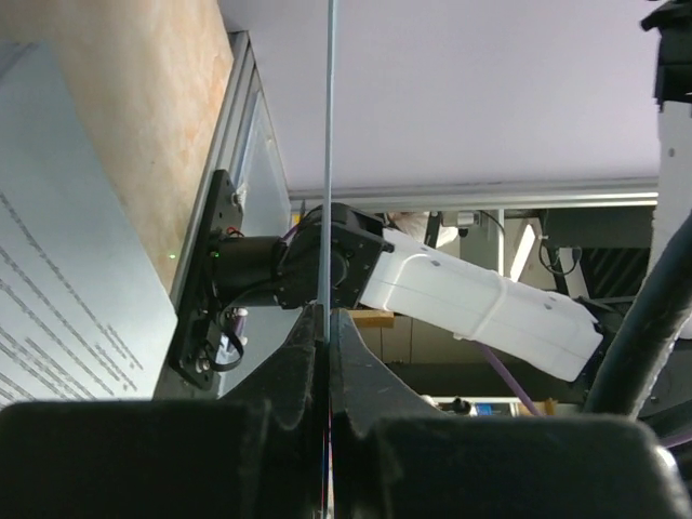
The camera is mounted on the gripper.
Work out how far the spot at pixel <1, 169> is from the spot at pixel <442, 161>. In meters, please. 0.64
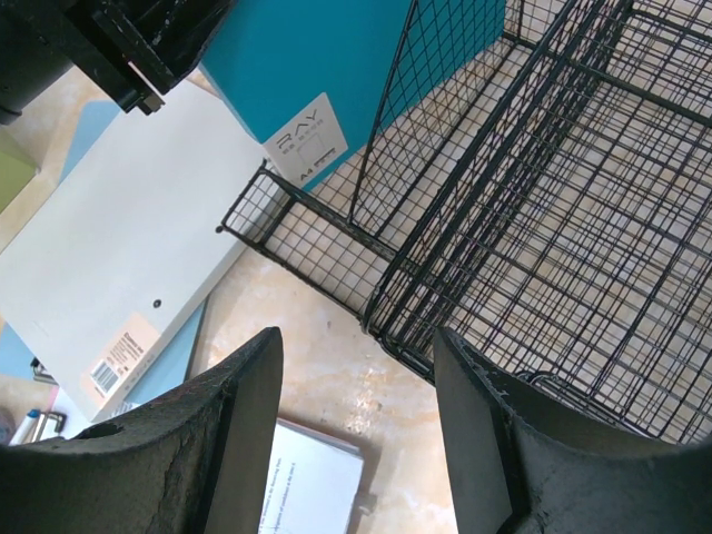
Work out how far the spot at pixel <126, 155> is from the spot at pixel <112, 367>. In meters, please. 0.23
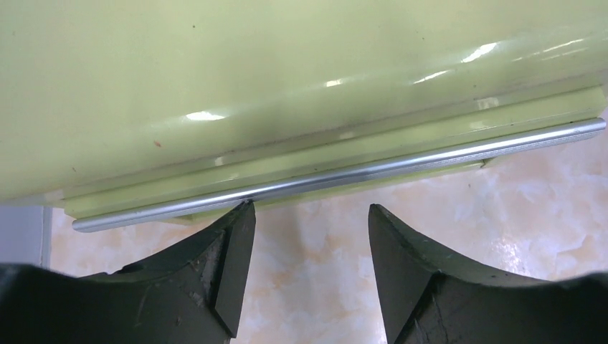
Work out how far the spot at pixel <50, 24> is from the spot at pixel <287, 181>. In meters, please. 0.11
